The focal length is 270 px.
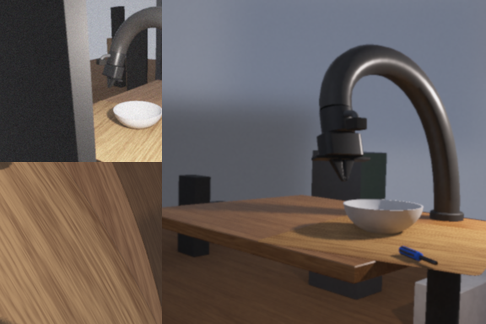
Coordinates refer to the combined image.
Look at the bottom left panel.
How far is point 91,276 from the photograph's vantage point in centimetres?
23.5

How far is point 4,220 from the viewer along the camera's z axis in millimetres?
224

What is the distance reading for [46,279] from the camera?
22.3 centimetres

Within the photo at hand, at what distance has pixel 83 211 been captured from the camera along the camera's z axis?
24.7cm

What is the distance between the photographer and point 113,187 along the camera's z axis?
0.863 feet

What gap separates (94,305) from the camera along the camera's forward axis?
230mm

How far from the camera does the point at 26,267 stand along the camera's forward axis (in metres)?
0.220
